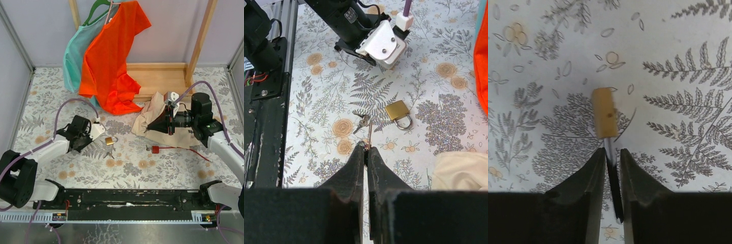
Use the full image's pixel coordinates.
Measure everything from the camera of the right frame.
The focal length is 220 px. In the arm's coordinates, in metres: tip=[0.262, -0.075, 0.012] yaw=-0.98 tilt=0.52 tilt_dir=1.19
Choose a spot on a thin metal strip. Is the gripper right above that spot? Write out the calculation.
Thin metal strip: pixel (615, 183)
Spot straight below the gripper: (613, 151)
Gap right in the picture ≈ 0.005 m
Gap up in the picture ≈ -0.017 m
Picture right, in the arm's axes = (cos(yaw), sin(yaw)) = (cos(-0.98), sin(-0.98)) = (0.557, -0.830)
Picture up, in the arm's axes = (-sin(yaw), cos(yaw)) = (0.830, 0.557)
Move = gap right × picture right + gap up × picture up = 0.005 × (0.557, -0.830) + (-0.017) × (0.830, 0.557) = (-0.011, -0.014) m
Target = tip + move = (0.262, -0.075) + (-0.011, -0.014) = (0.251, -0.089) m
Distance to move = √((-0.011)² + (-0.014)²) = 0.018 m
Lined up (within 0.02 m)? 0.018 < 0.02, so yes
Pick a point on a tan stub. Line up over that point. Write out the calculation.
Tan stub: pixel (605, 112)
Spot straight below the gripper: (613, 151)
Gap right in the picture ≈ -0.005 m
Gap up in the picture ≈ 0.029 m
Picture right, in the arm's axes = (cos(yaw), sin(yaw)) = (cos(-0.98), sin(-0.98)) = (0.557, -0.830)
Picture up, in the arm's axes = (-sin(yaw), cos(yaw)) = (0.830, 0.557)
Move = gap right × picture right + gap up × picture up = -0.005 × (0.557, -0.830) + 0.029 × (0.830, 0.557) = (0.021, 0.020) m
Target = tip + move = (0.262, -0.075) + (0.021, 0.020) = (0.283, -0.055) m
Distance to move = √(0.021² + 0.020²) = 0.029 m
Lined up already (within 0.02 m)? 0.029 ≥ 0.02, so no
